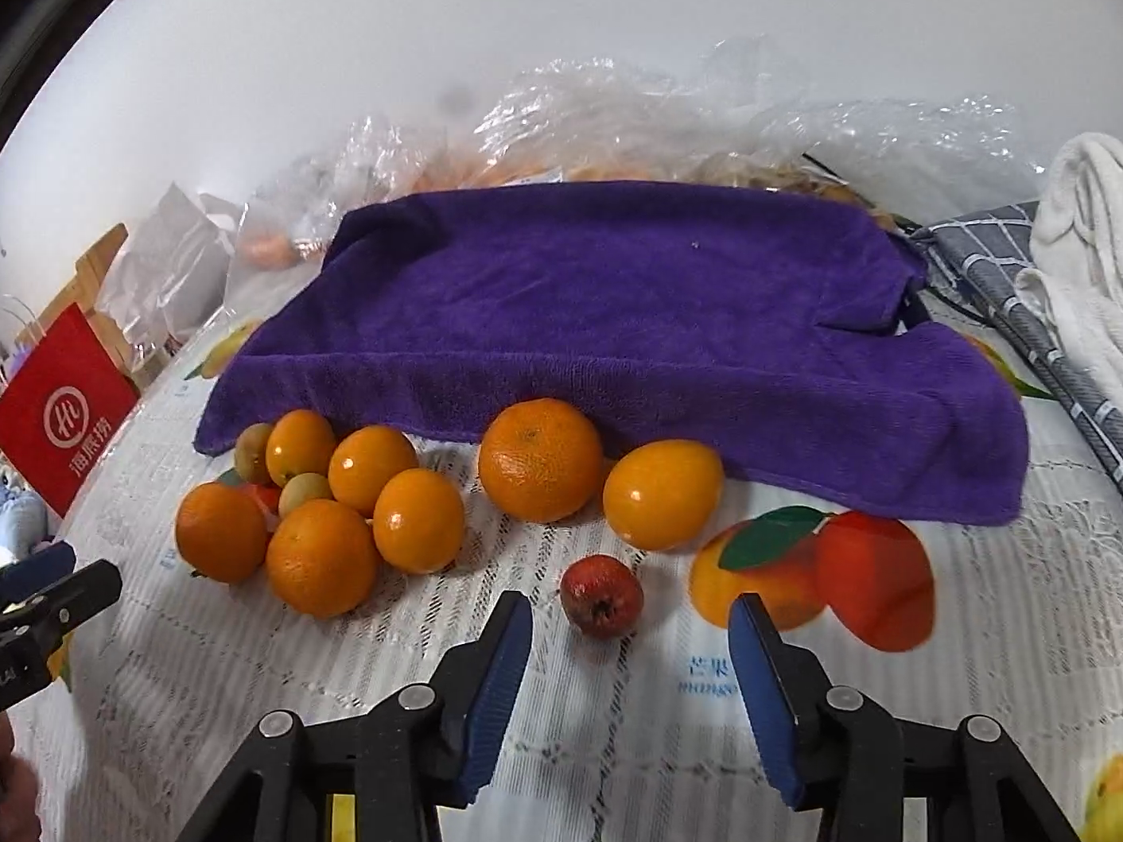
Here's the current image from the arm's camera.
**Question:** teleop here, will the red fruit at (600, 592) fit between the pads at 4.4 centimetres open? Answer yes or no.
**Answer:** Yes

**Question:** If I'm looking through this camera, how far away is the red fruit at (600, 592)? (Unit: cm) A rough figure will do. Number only.
**Answer:** 13

**Question:** What is the depth value of the grey checked cloth? (Unit: cm) A rough figure will do. Number only.
**Answer:** 23

